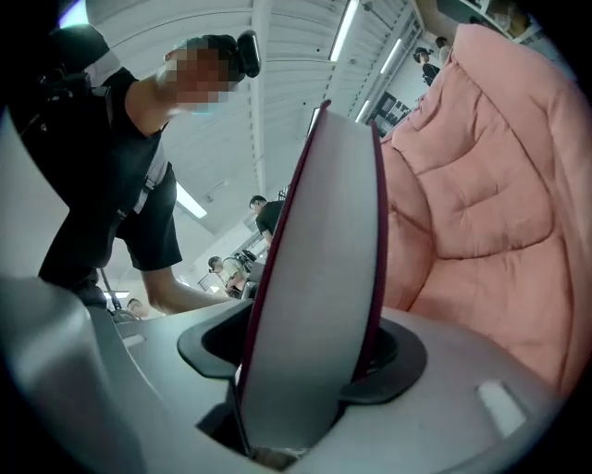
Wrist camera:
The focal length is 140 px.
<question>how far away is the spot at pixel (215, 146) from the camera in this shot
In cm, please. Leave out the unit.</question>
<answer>189.8</answer>
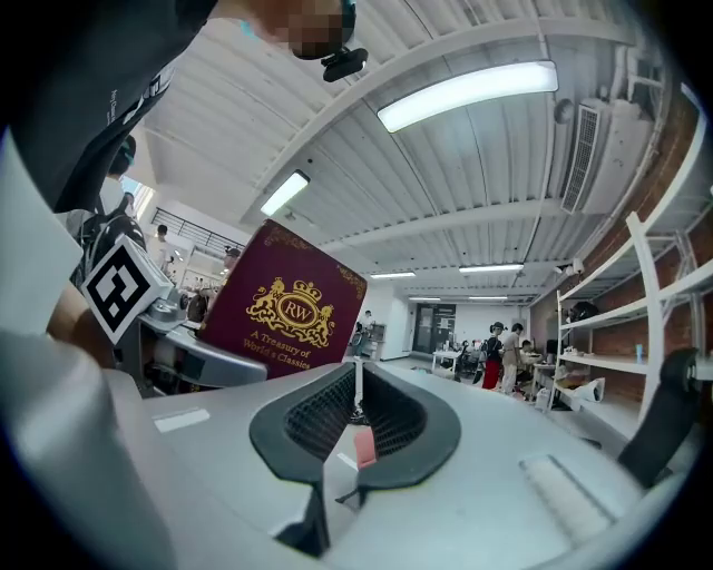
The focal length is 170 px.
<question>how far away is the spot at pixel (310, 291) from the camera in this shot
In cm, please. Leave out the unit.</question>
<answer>18.8</answer>
